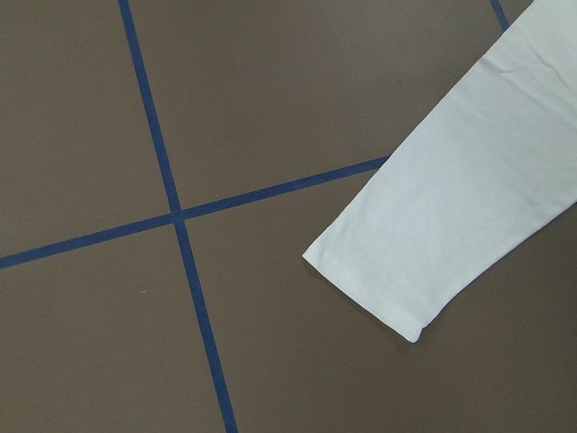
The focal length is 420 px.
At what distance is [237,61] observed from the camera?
43.4cm

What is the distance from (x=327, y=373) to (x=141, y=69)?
0.348 meters

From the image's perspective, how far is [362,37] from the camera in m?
0.452

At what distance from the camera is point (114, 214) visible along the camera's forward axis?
394 mm

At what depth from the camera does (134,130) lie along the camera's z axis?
41.2cm

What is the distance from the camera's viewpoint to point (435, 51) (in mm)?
455

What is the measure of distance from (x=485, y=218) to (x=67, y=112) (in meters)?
0.427

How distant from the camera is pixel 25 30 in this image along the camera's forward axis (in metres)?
0.423

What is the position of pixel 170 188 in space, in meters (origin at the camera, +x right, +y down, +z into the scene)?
(-0.113, -0.030, 0.403)

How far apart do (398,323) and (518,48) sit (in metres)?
0.333

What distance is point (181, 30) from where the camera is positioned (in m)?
0.437

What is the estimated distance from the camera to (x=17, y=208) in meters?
0.388

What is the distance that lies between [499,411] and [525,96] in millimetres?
324

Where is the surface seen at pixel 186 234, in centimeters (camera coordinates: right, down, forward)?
(-9.7, 1.5, 39.6)

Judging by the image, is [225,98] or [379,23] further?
[379,23]

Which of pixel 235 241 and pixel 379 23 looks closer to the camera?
pixel 235 241

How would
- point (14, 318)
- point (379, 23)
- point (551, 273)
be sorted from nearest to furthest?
point (14, 318) < point (551, 273) < point (379, 23)

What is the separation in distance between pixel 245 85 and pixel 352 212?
170mm

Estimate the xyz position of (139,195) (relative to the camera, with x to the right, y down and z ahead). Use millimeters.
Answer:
(-142, -23, 399)

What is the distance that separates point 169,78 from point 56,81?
0.361 ft

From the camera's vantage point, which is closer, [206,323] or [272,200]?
[206,323]

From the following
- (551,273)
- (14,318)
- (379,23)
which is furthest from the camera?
(379,23)

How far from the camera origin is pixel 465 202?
42.3 centimetres
